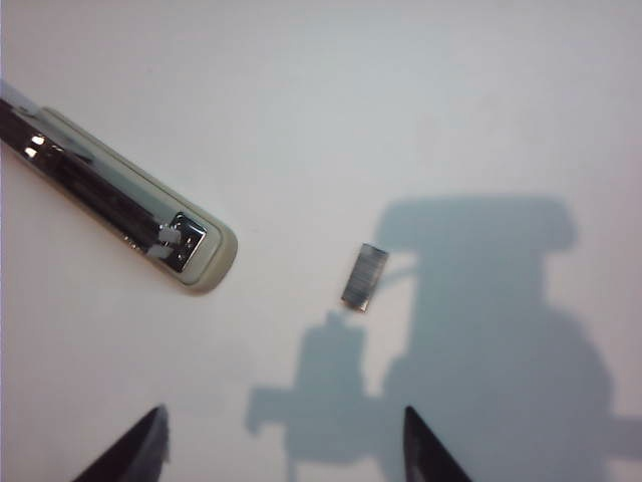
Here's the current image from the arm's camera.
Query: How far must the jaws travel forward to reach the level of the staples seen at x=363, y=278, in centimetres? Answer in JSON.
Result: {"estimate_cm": 11.3}
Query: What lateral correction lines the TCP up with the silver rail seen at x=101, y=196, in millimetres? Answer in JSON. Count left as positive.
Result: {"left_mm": 106}
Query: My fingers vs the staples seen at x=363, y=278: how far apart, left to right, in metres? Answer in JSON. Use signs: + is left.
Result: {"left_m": -0.024}
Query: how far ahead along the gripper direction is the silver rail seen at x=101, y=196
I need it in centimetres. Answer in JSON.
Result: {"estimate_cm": 14.1}
